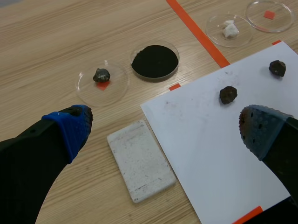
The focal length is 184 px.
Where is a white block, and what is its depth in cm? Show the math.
Position in the image: (140, 160)
Edges: (123, 127), (156, 193)
Size in pixels = √((156 - 123)² + (193 - 127)²) = 74 px
Actual size ≈ 10.1 cm
Distance = focal length × actual size / size in pixels = 184 × 10.1 / 74 = 25.1 cm
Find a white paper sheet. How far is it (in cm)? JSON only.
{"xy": [218, 150], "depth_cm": 26.2}
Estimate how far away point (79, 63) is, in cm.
34.7
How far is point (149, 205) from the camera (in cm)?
23.7
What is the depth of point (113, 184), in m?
0.251
